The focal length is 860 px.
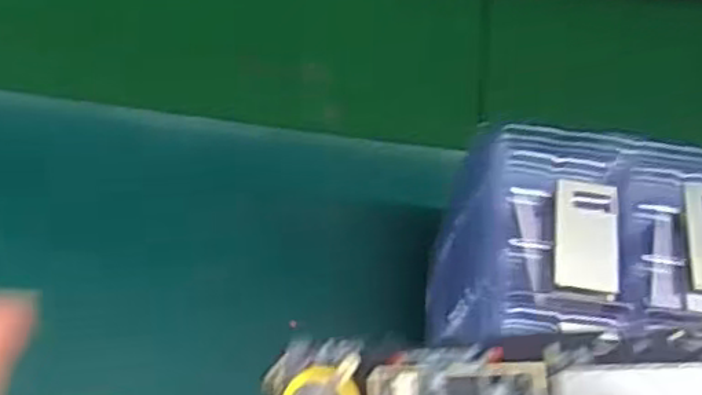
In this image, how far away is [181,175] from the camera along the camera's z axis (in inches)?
16.69

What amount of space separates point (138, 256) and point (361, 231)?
116mm

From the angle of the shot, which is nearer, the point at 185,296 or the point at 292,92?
the point at 185,296

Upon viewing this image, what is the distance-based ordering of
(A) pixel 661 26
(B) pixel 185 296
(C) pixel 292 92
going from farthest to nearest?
1. (A) pixel 661 26
2. (C) pixel 292 92
3. (B) pixel 185 296

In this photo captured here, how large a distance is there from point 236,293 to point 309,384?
0.197 metres

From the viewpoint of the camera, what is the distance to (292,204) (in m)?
0.413

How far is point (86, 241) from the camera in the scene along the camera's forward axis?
43.0cm

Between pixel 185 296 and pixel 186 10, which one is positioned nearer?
pixel 185 296

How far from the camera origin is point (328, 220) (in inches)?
16.01

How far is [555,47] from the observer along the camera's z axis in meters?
1.359

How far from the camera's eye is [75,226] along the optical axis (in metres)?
0.430

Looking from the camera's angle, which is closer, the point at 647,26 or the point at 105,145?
the point at 105,145

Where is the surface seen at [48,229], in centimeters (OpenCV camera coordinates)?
(-15.4, 1.6, 43.1)

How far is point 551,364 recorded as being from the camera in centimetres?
22.5

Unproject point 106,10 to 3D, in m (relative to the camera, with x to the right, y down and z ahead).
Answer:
(-0.143, -0.108, 0.506)

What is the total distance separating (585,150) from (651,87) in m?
0.996

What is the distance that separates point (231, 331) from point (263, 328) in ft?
0.055

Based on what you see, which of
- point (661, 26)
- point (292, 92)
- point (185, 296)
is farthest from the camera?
point (661, 26)

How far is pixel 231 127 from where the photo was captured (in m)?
0.419

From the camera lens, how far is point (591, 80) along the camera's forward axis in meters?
1.327

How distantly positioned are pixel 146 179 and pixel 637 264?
0.772 ft

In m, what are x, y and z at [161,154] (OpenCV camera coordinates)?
(-0.094, -0.021, 0.425)

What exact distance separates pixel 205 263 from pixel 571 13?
40.71 inches
